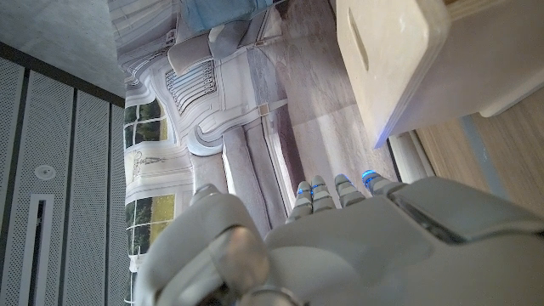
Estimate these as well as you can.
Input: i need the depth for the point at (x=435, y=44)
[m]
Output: 0.079 metres
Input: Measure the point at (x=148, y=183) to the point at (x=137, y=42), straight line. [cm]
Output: 59.9 centimetres
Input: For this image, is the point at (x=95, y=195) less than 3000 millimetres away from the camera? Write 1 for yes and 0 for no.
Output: 1
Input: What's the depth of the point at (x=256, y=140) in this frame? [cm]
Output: 45.4 centimetres
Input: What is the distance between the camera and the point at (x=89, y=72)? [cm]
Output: 123.8 centimetres
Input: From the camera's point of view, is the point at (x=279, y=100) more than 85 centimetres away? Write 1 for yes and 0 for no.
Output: 0
